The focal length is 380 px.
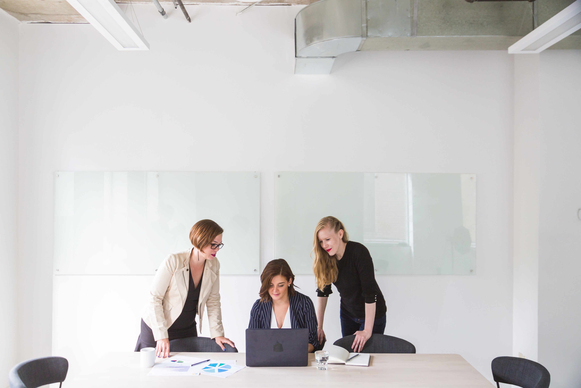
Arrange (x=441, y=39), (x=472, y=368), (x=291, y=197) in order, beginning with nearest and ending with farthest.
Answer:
(x=472, y=368) < (x=441, y=39) < (x=291, y=197)

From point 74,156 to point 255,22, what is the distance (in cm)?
211

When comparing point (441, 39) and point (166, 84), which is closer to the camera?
point (441, 39)

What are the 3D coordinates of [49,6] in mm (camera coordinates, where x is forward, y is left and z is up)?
(3330, 2104, 1635)

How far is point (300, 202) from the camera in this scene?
3576mm

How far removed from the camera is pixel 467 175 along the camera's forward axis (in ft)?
11.9

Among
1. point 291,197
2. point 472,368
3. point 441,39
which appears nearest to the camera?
point 472,368

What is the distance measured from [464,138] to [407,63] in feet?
2.93

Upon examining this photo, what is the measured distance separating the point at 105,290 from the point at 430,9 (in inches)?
146

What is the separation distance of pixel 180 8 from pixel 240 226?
2039 mm

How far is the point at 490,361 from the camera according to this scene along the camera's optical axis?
358 cm

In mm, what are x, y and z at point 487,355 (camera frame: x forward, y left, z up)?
(3580, -1850, -1510)

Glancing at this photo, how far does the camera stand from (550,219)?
3271 mm

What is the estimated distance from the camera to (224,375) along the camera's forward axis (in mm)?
2119

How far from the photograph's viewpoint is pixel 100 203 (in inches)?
140

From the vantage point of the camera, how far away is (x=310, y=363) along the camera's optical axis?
2281 mm

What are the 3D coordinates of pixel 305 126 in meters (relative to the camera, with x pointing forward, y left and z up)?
(3.60, -0.14, 0.64)

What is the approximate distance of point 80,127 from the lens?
3582 mm

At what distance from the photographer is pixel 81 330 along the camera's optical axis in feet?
11.6

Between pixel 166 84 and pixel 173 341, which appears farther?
pixel 166 84

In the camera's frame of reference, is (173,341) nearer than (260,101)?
Yes

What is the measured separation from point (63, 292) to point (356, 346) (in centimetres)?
275

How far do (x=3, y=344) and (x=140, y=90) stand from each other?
2560mm
